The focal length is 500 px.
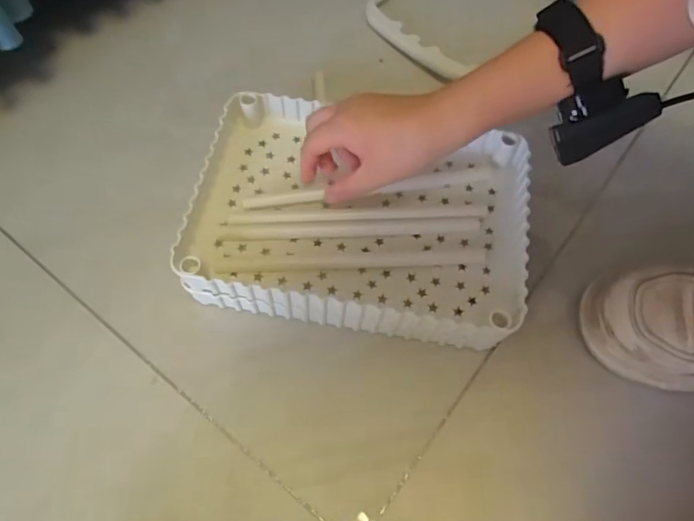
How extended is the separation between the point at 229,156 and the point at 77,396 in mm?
250

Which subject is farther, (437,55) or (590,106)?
(437,55)

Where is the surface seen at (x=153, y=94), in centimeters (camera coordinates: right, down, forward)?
(-21.9, -18.8, 56.3)

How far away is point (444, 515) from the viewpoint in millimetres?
387

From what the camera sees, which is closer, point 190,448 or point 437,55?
point 190,448

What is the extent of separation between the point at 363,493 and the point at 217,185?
0.966ft

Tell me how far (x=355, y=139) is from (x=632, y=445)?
1.099ft

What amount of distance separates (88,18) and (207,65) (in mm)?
177

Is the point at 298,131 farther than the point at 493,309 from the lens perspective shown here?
Yes

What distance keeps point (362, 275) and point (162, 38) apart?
0.41 meters

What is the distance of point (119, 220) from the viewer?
490 millimetres

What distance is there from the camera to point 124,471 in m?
0.40

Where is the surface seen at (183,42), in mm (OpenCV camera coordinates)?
(-199, -265, 605)

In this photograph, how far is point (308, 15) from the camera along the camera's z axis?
0.64 meters

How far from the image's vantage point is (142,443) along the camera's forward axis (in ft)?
1.33

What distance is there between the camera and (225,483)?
393 millimetres

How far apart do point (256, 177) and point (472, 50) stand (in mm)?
305

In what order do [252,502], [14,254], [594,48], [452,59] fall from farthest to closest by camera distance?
[452,59] → [14,254] → [252,502] → [594,48]

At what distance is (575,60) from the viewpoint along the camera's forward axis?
0.34 metres

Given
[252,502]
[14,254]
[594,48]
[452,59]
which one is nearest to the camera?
[594,48]

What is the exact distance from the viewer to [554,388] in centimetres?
42.4

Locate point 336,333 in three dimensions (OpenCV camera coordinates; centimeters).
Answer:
(-1.0, 6.4, 43.8)

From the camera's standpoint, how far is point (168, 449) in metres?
0.40
